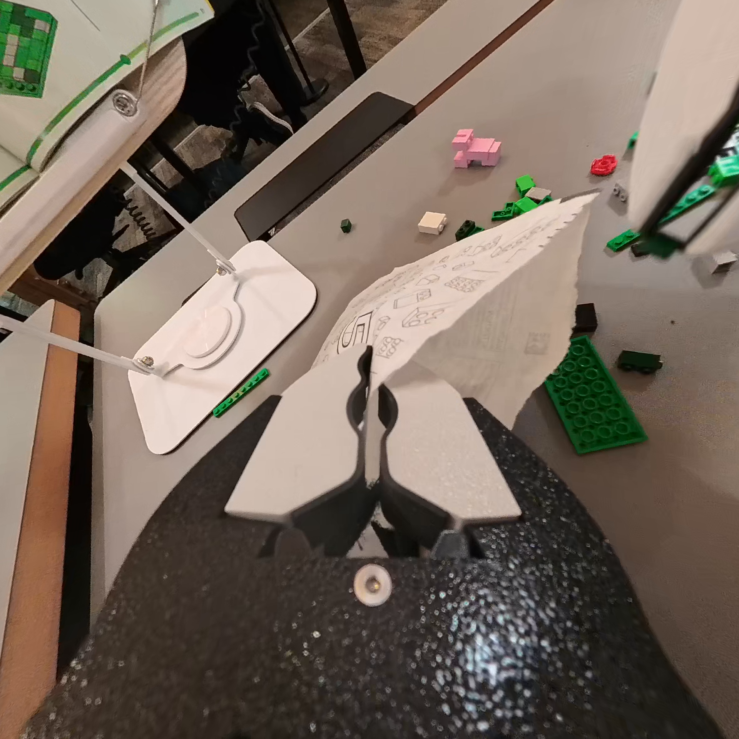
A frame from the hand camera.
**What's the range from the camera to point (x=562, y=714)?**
38 millimetres

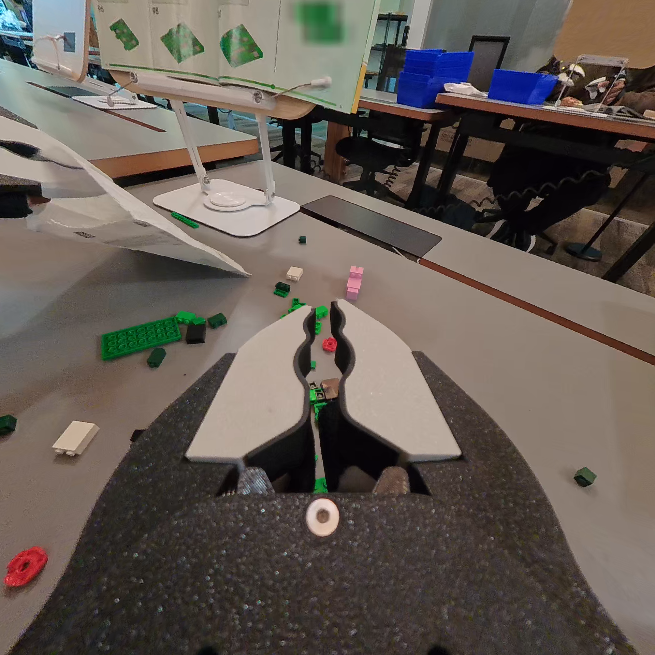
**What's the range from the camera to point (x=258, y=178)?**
618 millimetres

